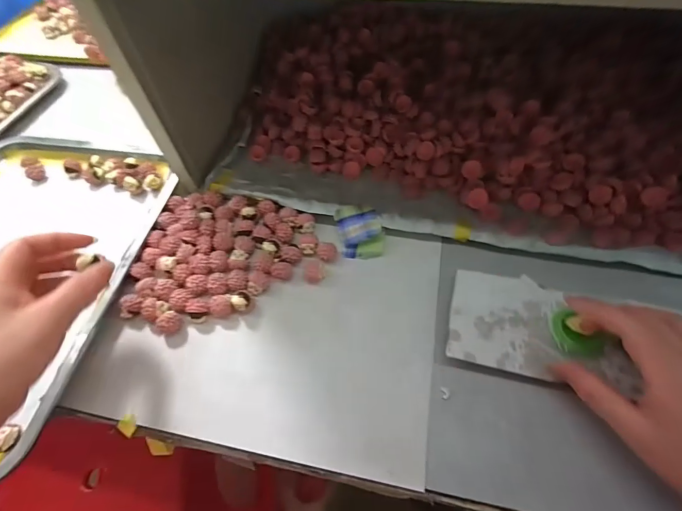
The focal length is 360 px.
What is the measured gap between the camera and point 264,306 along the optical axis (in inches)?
13.22

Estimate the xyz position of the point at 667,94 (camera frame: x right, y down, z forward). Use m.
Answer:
(0.360, -0.178, 0.395)

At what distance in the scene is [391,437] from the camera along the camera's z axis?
274 millimetres

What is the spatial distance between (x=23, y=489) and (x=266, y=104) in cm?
64.3

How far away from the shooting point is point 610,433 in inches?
9.89

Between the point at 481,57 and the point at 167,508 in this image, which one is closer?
the point at 481,57

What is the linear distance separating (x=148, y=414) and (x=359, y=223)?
0.249 metres

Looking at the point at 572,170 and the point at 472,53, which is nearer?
the point at 572,170

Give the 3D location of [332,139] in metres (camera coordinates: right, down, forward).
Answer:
(-0.010, -0.130, 0.403)

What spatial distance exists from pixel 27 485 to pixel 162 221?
1.554ft

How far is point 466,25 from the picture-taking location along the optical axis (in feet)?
1.482

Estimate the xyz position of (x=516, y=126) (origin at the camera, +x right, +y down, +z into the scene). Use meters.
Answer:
(0.181, -0.133, 0.370)

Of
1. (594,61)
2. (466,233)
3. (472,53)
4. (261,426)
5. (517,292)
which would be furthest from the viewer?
(472,53)

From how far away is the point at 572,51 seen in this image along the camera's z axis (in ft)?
1.320

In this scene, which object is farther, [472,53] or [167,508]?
[167,508]

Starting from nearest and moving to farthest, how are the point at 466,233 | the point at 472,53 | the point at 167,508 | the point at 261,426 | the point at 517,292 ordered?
the point at 261,426 → the point at 517,292 → the point at 466,233 → the point at 472,53 → the point at 167,508

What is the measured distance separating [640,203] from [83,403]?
1.740 feet

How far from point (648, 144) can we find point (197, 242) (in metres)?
0.462

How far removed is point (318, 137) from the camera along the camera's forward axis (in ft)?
1.349

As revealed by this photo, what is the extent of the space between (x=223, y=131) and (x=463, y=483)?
437mm

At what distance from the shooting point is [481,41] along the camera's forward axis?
440mm

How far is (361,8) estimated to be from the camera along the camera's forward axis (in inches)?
18.61

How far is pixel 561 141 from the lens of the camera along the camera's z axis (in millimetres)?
367
